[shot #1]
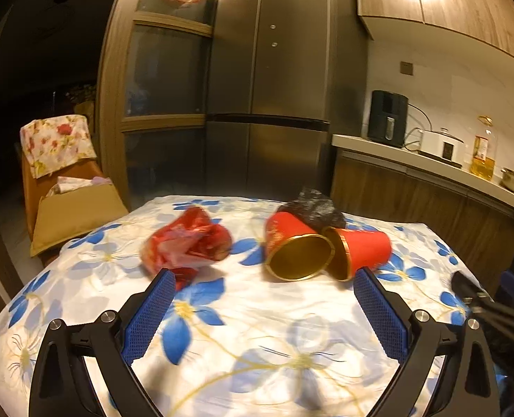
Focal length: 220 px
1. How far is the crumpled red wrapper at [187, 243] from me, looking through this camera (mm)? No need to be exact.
around 206 mm
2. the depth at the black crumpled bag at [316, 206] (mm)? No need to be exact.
around 323 mm
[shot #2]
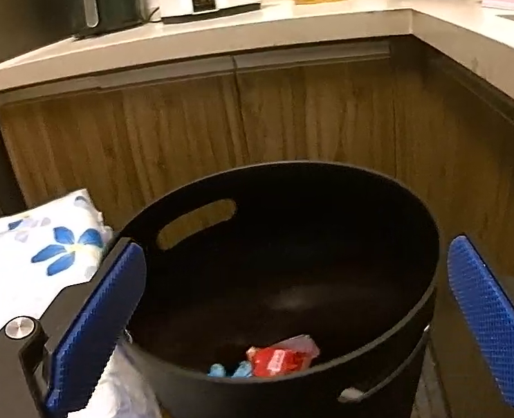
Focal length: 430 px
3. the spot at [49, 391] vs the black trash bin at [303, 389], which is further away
the black trash bin at [303, 389]
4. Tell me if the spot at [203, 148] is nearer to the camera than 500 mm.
no
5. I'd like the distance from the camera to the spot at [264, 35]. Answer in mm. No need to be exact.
around 707 mm
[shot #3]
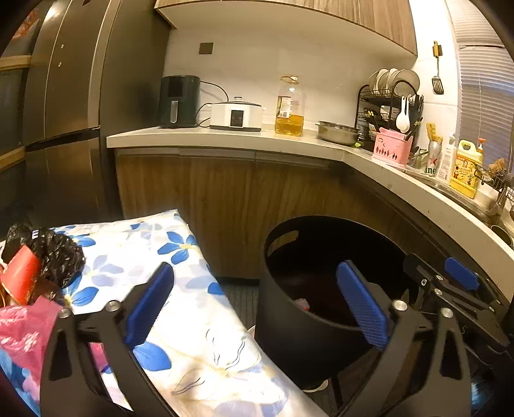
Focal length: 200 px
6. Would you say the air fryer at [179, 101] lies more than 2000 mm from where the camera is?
no
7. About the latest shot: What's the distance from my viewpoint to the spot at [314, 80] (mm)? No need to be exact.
around 1057 mm
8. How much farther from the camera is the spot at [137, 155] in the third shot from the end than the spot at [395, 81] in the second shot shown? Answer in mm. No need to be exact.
246 mm
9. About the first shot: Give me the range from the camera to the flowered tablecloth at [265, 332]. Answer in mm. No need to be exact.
around 176 mm
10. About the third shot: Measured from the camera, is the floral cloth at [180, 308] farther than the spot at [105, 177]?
no
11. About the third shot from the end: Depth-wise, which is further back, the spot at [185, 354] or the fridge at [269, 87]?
the fridge at [269, 87]
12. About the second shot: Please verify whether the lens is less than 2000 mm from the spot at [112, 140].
yes
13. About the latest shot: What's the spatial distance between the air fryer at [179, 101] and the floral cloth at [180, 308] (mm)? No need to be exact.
around 998 mm
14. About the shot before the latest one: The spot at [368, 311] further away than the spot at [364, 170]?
yes
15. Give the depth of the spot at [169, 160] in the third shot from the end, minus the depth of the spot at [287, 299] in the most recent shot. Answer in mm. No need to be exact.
1001 mm
